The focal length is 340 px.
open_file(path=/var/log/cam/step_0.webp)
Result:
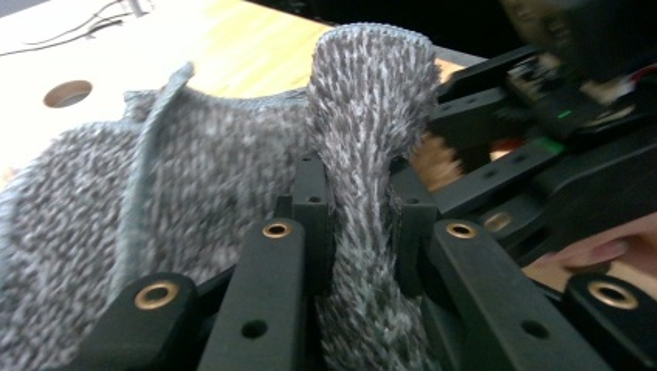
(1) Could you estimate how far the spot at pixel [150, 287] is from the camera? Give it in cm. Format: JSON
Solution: {"result_cm": 6}
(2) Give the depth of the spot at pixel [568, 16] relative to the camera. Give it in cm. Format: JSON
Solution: {"result_cm": 9}
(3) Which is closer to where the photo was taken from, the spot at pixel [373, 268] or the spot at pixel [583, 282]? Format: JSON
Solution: {"result": "spot at pixel [583, 282]"}
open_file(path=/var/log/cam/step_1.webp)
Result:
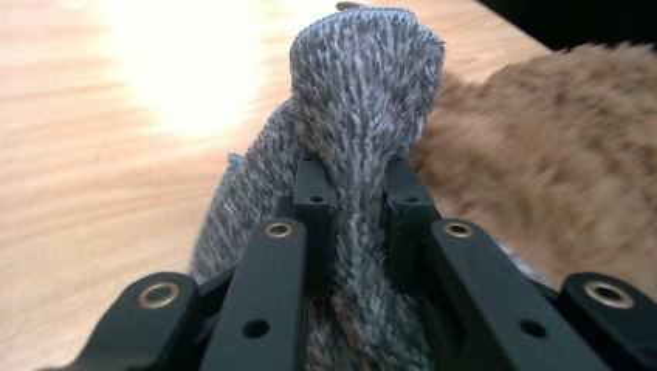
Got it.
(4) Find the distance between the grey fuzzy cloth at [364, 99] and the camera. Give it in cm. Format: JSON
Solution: {"result_cm": 10}
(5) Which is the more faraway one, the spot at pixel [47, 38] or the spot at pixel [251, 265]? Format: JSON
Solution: {"result": "spot at pixel [47, 38]"}
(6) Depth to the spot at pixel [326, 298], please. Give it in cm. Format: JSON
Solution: {"result_cm": 9}
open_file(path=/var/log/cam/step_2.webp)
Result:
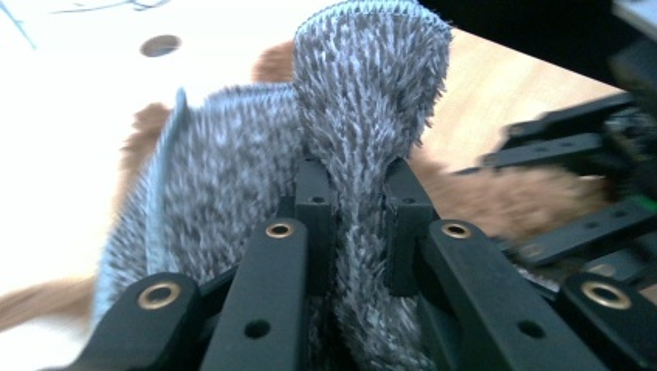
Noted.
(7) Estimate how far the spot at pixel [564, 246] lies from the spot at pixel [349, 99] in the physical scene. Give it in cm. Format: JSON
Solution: {"result_cm": 11}
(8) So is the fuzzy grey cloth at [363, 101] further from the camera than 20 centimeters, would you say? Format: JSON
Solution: {"result": false}
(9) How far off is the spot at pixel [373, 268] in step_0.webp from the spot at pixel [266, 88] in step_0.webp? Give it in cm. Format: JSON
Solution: {"result_cm": 28}
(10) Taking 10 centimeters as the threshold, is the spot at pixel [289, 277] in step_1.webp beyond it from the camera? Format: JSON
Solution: {"result": false}
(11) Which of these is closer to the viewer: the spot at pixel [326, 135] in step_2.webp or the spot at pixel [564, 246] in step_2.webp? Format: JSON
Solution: {"result": "spot at pixel [326, 135] in step_2.webp"}
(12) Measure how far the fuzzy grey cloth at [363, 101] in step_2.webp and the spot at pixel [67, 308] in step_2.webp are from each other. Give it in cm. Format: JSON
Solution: {"result_cm": 21}
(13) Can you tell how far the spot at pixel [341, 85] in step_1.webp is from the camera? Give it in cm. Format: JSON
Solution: {"result_cm": 10}
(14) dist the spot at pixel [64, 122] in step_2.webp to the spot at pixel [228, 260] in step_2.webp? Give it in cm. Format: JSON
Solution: {"result_cm": 27}
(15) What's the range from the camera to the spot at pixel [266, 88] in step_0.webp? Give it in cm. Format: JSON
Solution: {"result_cm": 33}
